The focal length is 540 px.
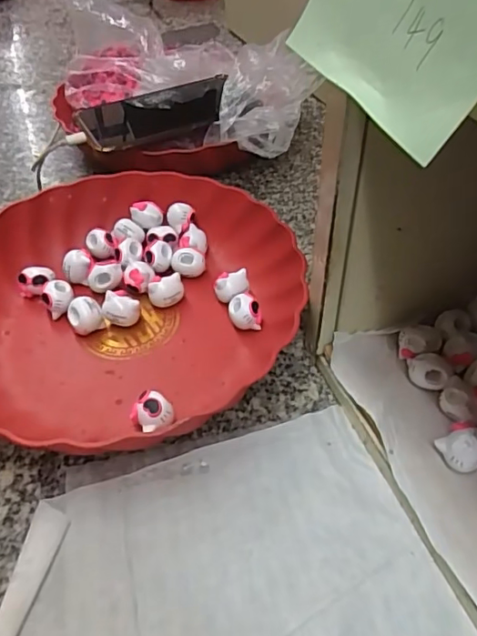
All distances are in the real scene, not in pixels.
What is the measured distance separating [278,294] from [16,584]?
22.4 cm

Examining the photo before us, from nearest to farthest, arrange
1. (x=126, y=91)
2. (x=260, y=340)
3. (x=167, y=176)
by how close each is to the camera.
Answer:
(x=260, y=340), (x=167, y=176), (x=126, y=91)

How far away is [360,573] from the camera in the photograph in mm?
271

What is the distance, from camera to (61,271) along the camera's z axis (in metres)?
0.41

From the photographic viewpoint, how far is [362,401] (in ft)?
1.02

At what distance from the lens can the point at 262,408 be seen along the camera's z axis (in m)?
0.34

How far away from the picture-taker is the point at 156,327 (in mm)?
385

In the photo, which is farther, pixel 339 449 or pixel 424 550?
pixel 339 449

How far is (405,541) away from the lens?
0.920 feet

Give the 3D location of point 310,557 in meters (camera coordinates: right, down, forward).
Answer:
(0.036, 0.117, 0.276)

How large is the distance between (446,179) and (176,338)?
0.20m

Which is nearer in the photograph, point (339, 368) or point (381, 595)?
point (381, 595)

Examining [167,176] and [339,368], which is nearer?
[339,368]

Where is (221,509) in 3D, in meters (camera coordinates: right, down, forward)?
(-0.008, 0.100, 0.295)

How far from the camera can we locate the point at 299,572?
272mm

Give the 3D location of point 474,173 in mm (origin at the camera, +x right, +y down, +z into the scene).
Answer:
(117, -72, 258)

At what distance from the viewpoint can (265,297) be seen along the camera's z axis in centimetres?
39.3

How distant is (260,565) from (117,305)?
0.616ft

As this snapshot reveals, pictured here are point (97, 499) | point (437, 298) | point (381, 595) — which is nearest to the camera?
point (381, 595)

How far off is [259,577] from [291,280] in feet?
0.59

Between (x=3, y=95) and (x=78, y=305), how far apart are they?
0.44m

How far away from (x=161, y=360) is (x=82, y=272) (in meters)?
0.10

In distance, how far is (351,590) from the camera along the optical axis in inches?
10.47
